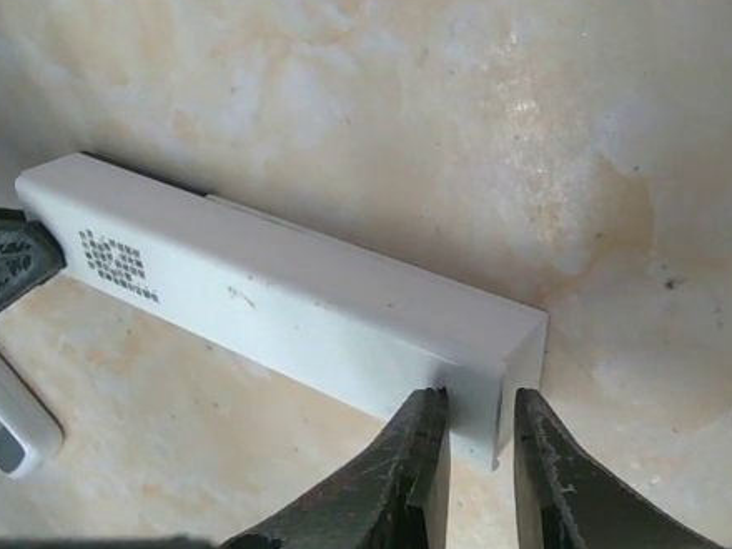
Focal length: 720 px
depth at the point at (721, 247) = 5 inches
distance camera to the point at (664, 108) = 5 inches
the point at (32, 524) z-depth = 18 inches
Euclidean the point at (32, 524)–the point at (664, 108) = 18 inches
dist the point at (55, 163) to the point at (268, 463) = 5 inches
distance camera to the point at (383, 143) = 6 inches
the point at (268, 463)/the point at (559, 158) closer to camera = the point at (559, 158)
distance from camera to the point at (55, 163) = 9 inches
